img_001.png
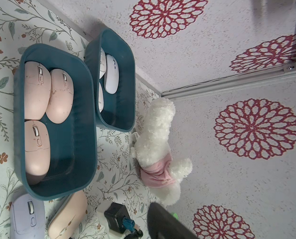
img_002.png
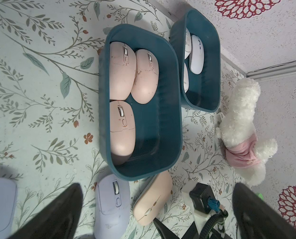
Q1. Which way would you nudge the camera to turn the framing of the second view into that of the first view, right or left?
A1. right

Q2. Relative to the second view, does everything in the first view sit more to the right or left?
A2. left

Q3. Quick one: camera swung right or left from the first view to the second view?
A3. left

